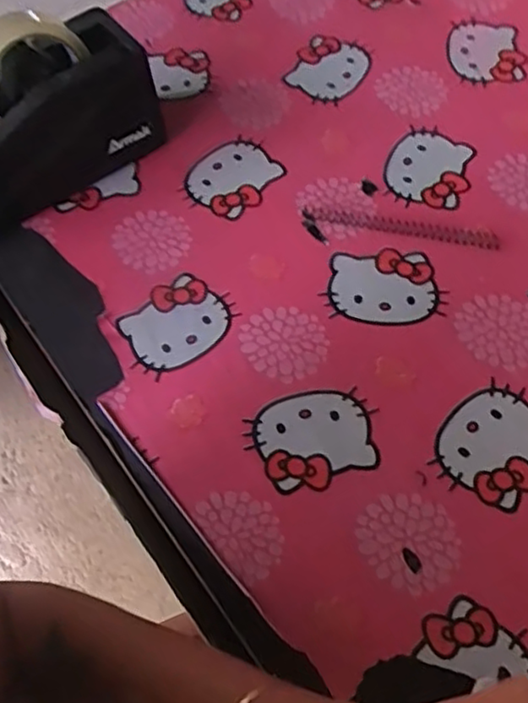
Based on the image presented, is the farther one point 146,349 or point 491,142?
point 491,142

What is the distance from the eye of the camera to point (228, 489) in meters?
0.449

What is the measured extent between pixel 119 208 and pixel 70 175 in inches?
1.82

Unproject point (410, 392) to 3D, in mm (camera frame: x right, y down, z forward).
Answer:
(106, 30, 476)

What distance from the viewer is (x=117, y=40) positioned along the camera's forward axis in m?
0.571

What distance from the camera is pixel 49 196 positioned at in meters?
0.582

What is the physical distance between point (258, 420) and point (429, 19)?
48.6cm

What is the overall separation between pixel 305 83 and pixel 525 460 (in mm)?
427

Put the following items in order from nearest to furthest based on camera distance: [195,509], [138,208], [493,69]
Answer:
[195,509]
[138,208]
[493,69]

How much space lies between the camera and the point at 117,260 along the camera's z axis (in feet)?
1.854

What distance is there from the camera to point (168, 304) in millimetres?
536

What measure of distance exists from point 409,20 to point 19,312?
49.8cm

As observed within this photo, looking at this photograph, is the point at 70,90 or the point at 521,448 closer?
the point at 521,448

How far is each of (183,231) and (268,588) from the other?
30.8cm

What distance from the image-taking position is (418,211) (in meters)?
0.569

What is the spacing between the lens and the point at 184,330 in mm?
522

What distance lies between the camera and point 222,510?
0.443 meters

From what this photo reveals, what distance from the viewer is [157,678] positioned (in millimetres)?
309

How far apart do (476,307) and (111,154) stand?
333 millimetres

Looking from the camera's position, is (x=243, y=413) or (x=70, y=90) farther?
(x=70, y=90)

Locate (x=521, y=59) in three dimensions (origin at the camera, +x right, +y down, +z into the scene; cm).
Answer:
(24.5, -27.5, 66.3)

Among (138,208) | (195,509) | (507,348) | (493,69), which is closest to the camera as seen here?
(195,509)

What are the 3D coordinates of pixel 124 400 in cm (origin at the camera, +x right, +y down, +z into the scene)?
(-10.2, 3.7, 49.2)
